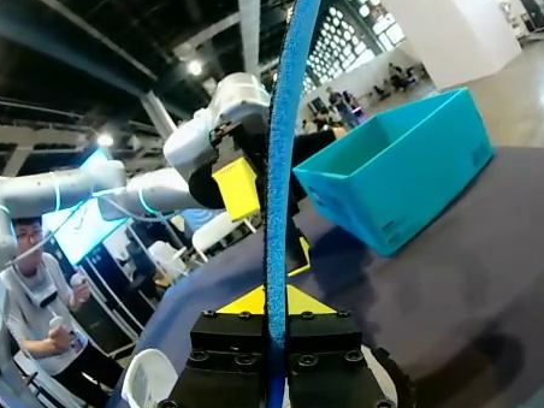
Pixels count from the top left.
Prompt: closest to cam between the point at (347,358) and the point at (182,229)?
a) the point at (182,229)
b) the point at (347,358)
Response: b) the point at (347,358)

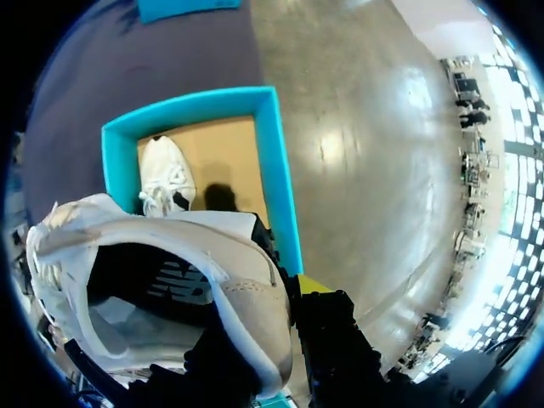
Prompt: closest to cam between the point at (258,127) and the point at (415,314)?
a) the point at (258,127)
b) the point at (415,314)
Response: a) the point at (258,127)

